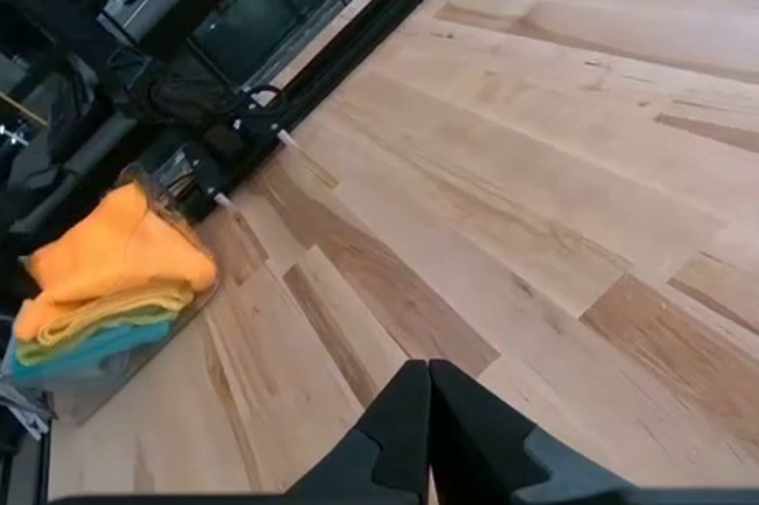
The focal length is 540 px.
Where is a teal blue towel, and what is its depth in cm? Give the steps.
Location: (116, 339)
Opposite edges: (13, 369), (168, 331)
Size in pixels = √((168 - 13)² + (369 - 331)²) = 160 px
Physical size ≈ 14.5 cm
Depth = focal length × physical size / size in pixels = 540 × 14.5 / 160 = 48.9 cm
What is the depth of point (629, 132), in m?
0.349
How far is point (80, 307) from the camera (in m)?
0.501
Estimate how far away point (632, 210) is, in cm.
31.6
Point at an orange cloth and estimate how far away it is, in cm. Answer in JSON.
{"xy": [124, 250], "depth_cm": 51.5}
